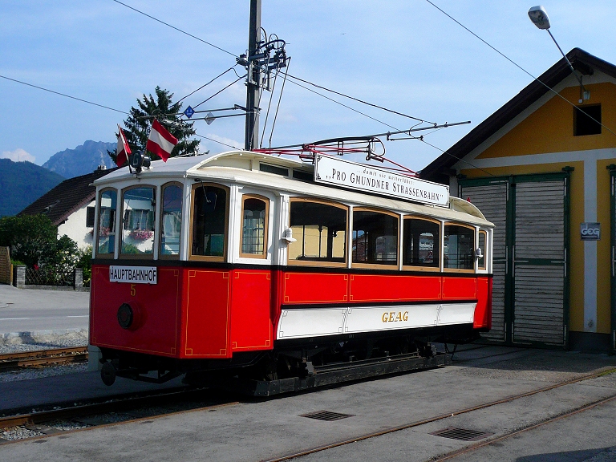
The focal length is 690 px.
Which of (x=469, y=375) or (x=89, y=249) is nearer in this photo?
(x=469, y=375)

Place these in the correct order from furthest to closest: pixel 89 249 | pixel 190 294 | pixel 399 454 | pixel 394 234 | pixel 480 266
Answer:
1. pixel 89 249
2. pixel 480 266
3. pixel 394 234
4. pixel 190 294
5. pixel 399 454

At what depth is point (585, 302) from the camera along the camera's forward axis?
15.2 meters

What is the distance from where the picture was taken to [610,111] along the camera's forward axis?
15.2 meters

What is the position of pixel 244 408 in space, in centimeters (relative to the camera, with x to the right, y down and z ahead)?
(-77, 215, 836)

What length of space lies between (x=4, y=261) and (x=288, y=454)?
28.5m

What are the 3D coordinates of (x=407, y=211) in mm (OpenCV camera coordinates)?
(1573, -312, 10961)

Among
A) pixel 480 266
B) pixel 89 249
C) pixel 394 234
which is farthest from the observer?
pixel 89 249

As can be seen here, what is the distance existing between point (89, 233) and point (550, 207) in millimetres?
27409

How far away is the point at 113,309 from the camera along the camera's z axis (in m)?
8.42

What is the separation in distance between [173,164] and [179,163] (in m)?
0.09

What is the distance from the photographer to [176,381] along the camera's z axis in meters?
10.5

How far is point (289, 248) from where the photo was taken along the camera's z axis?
8.81m

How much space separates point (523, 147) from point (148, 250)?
433 inches

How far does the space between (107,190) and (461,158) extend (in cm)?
1059

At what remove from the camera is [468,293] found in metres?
12.8

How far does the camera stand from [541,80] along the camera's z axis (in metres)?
15.5

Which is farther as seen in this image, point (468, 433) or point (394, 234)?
point (394, 234)

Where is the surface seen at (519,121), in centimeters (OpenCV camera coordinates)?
(508, -263, 1658)

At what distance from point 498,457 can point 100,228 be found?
18.2 ft

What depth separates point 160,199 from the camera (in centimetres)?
823

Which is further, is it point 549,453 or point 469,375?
point 469,375

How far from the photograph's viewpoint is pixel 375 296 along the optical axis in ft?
33.8
